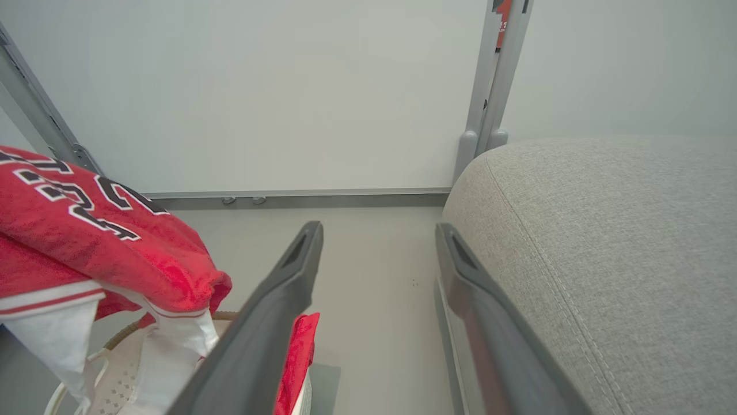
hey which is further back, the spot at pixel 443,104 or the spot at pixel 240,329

spot at pixel 443,104

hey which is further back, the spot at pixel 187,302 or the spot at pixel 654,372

spot at pixel 187,302

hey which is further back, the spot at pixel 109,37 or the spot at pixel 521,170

spot at pixel 109,37

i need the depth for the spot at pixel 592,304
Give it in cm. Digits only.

20.1

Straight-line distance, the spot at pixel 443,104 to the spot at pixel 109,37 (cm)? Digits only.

68.3

